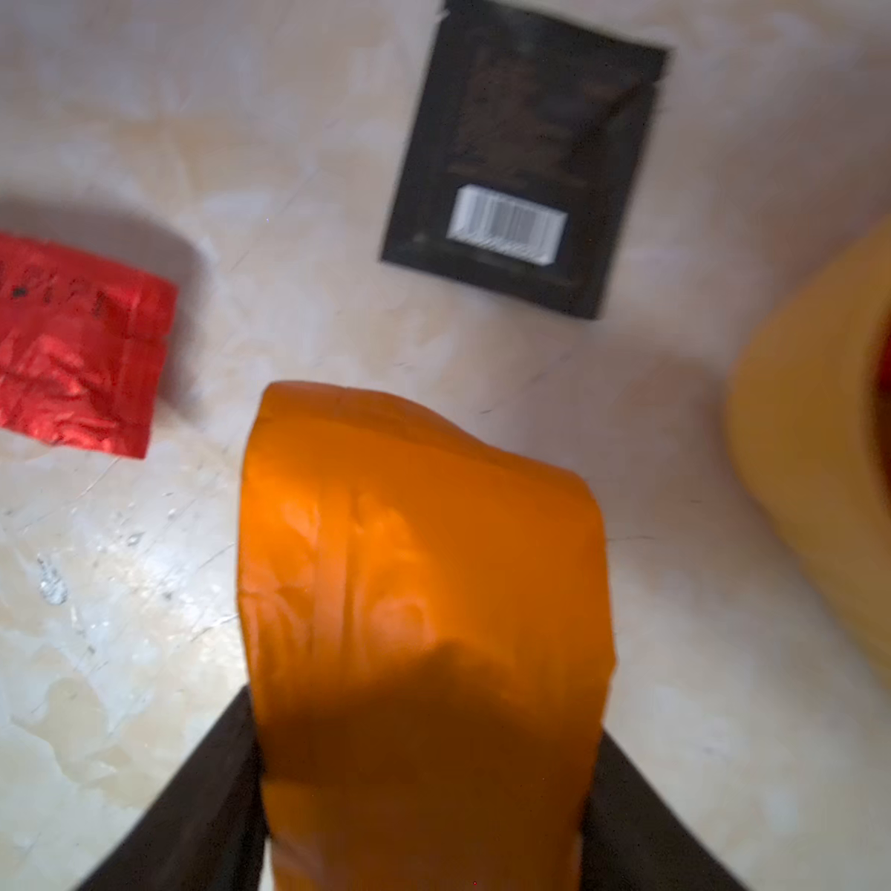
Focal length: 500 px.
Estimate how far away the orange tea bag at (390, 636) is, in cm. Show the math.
Physical size ≈ 5.2 cm
Edges: (243, 636), (612, 636)
Size in the image = 612 - 243 = 369 px
Distance = focal length * physical size / size in the image = 500 * 5.2 / 369 = 7.0 cm
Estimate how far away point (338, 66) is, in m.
0.176
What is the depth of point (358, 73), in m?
0.176
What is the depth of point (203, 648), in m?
0.178
